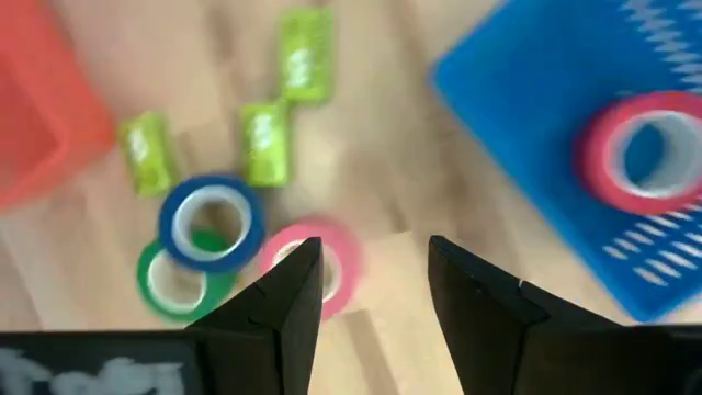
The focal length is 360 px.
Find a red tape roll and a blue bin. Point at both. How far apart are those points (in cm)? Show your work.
Red tape roll: pixel (648, 154), depth ≈ 19.7 cm
Blue bin: pixel (570, 131), depth ≈ 20.4 cm
Gap across the image ≈ 4.2 cm
Depth gap = 20.4 − 19.7 = 0.7 cm
Total distance = √(gap across the image² + depth gap²) = √(4.2² + 0.7²) = 4.3 cm
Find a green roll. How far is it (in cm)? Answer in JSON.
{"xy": [165, 279], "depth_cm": 24.9}
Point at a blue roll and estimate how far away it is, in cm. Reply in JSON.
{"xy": [211, 224], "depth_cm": 25.3}
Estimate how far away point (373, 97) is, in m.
0.22
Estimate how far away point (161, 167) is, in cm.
23.6
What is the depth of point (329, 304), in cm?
24.1
